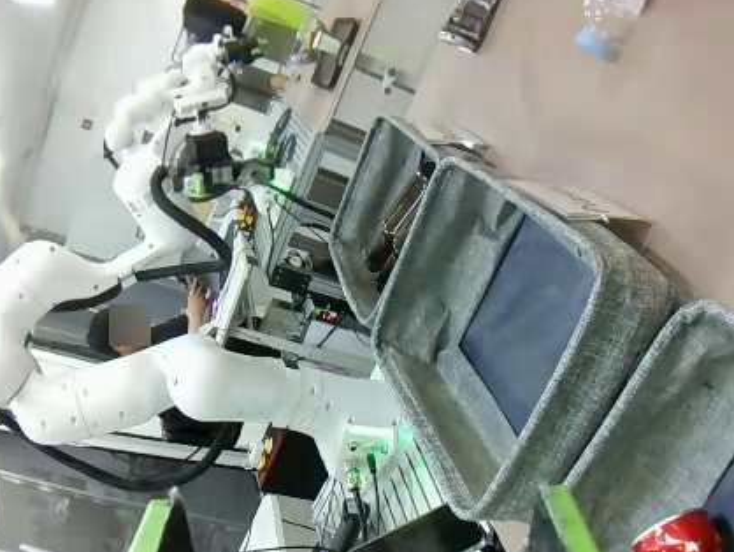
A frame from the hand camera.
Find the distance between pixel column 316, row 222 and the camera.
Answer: 2432 mm.
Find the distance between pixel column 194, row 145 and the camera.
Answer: 914 mm.
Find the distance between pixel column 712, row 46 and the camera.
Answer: 449 mm.
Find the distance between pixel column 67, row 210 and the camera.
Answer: 5293 mm.
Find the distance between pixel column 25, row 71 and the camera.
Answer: 3889 mm.
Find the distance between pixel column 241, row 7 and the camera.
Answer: 5331 mm.
